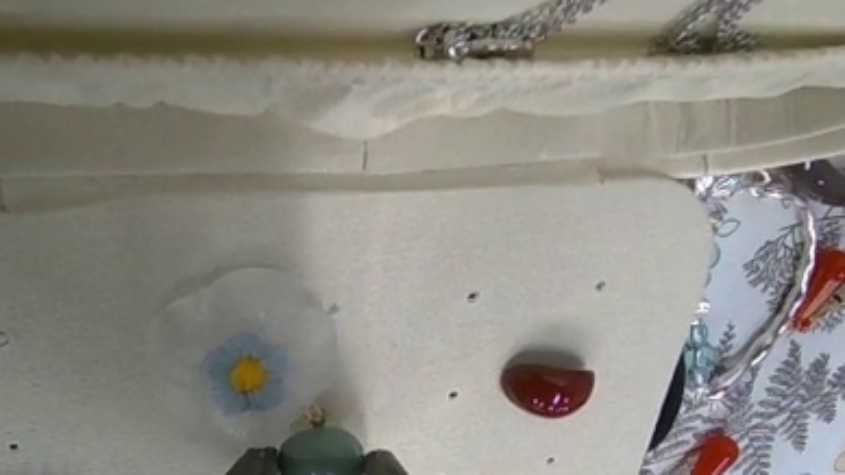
> Does the red stud @ x=835, y=266 need to move down or up in the image so that it reaches the red bead @ x=549, y=391?
Down.
> Which way, left or right, should the red stud @ x=835, y=266 be dragged across the image to reach the red bead @ x=549, y=391?
Left.
